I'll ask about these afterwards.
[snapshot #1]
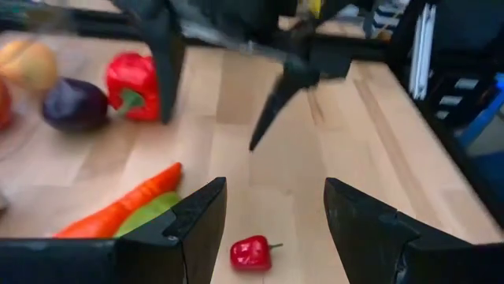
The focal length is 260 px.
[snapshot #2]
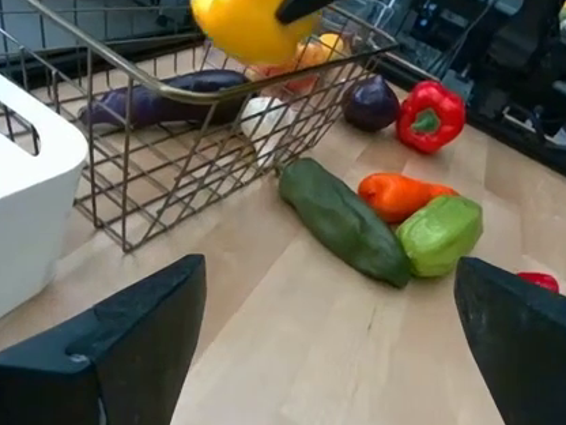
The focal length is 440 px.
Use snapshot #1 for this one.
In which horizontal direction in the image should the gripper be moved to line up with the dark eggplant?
left
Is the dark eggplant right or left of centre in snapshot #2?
right
